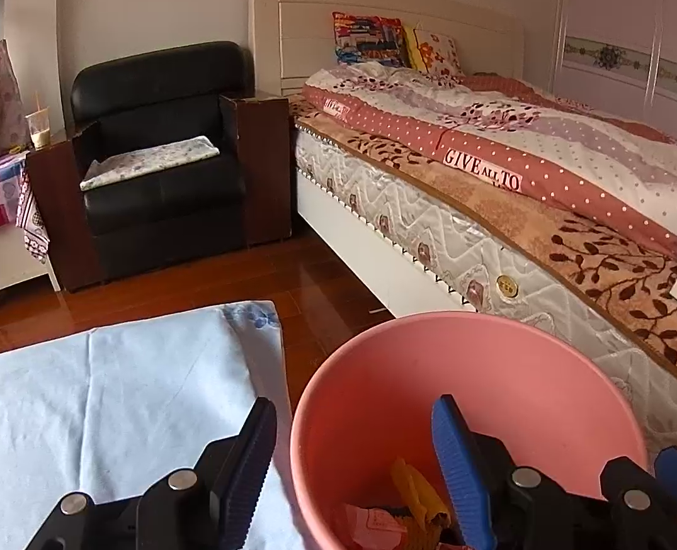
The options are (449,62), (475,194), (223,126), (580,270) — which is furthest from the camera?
(449,62)

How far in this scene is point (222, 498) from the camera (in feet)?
0.232

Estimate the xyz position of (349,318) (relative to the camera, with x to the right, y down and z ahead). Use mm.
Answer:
(33, 126, 1134)

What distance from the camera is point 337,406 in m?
0.250

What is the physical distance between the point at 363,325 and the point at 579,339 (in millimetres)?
697

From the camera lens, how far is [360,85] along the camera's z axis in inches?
49.82

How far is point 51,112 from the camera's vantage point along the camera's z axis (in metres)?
1.310

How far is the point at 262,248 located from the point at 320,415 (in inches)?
49.60

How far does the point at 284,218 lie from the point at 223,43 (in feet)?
3.140

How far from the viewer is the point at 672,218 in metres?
0.386

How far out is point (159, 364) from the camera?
281 mm

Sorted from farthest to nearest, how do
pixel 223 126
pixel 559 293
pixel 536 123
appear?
pixel 223 126, pixel 536 123, pixel 559 293

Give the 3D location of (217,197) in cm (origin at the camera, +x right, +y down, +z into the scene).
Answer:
(-40.9, -26.7, 125.6)

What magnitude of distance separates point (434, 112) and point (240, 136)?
0.644 metres

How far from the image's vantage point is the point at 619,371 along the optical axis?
39.9 centimetres

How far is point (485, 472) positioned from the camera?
0.256 feet

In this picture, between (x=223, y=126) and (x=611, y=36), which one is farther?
(x=611, y=36)

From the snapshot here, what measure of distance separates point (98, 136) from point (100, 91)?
0.244 meters

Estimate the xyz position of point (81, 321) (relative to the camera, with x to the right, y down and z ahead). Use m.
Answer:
(-0.859, 0.134, 1.083)

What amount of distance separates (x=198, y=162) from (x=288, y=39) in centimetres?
87.8

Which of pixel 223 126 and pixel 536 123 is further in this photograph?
pixel 223 126

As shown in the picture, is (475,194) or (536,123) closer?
(475,194)

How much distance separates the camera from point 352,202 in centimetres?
102.5
